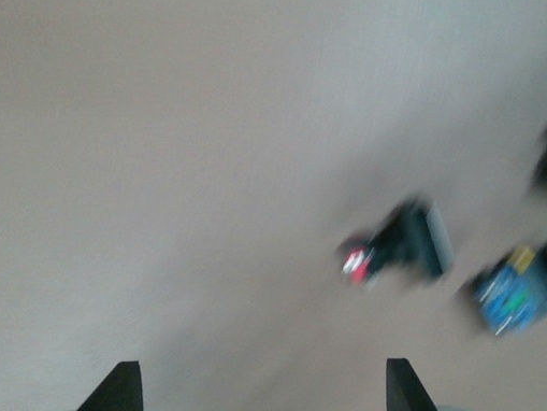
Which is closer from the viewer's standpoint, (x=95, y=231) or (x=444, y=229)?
(x=444, y=229)

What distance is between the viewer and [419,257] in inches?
9.74

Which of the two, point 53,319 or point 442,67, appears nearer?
point 442,67

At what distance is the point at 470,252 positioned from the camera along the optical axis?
276mm

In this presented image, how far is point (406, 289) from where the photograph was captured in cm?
28.2

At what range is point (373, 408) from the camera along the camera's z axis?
29.0 cm

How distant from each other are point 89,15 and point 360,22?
0.606 feet

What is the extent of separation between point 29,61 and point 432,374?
35.8cm

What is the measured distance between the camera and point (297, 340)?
0.292m

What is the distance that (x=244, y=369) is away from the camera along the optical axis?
0.297 metres

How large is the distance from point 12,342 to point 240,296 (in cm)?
17.5

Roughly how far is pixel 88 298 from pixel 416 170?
0.249 metres

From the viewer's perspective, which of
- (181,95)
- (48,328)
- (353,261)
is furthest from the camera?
(48,328)

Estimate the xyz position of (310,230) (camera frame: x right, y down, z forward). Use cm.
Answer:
(2.6, 1.8, 28.6)

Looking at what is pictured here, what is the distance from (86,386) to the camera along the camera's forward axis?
0.309 m

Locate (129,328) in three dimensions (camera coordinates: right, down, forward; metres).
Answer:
(-0.104, 0.089, 0.303)

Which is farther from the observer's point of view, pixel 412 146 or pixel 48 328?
pixel 48 328

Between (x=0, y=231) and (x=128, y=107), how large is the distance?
13.2 centimetres

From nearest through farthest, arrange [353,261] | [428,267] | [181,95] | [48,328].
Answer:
1. [428,267]
2. [353,261]
3. [181,95]
4. [48,328]

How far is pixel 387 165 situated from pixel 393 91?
48 mm

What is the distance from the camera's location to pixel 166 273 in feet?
0.978

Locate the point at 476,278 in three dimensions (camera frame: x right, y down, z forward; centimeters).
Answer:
(13.9, 5.0, 27.6)

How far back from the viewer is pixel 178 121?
0.952 feet
